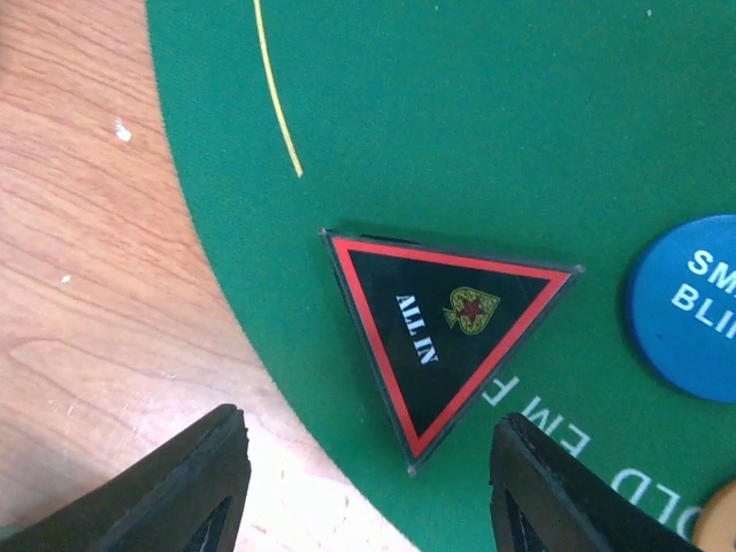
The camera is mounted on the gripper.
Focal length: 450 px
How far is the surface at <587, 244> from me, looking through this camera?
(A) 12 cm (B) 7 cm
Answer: A
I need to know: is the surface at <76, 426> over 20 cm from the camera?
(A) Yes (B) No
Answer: B
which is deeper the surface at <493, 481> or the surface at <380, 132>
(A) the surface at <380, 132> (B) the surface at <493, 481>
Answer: A
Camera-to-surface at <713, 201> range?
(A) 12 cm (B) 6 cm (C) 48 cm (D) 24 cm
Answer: A
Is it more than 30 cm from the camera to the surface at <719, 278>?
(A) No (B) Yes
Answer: A
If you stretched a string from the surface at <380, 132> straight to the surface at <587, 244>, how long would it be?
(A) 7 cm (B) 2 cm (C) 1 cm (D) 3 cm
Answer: A
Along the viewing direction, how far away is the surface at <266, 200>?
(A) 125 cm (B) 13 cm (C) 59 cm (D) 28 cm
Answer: B
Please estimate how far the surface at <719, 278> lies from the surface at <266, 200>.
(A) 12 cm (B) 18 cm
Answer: A
